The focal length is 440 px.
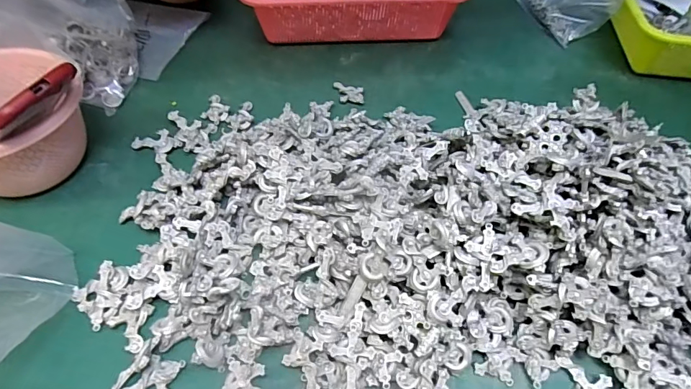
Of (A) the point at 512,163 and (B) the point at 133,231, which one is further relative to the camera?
(B) the point at 133,231

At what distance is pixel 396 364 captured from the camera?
1.078ft

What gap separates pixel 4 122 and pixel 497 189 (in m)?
0.389

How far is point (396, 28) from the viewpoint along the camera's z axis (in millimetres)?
624

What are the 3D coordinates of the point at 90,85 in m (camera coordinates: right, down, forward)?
(-0.302, -0.129, 0.522)

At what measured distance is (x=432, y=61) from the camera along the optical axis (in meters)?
0.596

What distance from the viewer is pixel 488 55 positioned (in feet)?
1.985

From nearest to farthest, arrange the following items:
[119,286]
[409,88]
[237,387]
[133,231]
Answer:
[237,387] < [119,286] < [133,231] < [409,88]

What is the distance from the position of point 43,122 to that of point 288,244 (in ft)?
0.768

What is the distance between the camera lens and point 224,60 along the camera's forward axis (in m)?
0.581

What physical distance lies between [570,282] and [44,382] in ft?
1.302

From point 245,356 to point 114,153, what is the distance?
10.91 inches

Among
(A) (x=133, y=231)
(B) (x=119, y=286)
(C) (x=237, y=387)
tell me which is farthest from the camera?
(A) (x=133, y=231)

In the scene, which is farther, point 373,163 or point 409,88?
point 409,88

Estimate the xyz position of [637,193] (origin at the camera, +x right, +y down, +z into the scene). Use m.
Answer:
(0.231, -0.001, 0.349)

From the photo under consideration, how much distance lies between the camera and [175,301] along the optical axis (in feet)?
1.184

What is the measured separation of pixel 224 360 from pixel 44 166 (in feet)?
0.816

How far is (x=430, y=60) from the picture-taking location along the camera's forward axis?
1.955ft

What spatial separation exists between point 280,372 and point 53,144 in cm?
28.6

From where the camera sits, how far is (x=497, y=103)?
51.7cm

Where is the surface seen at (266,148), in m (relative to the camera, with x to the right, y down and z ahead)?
(-0.075, -0.044, 0.421)

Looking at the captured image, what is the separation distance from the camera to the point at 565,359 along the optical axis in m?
0.339

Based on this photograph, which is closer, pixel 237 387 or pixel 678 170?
pixel 237 387
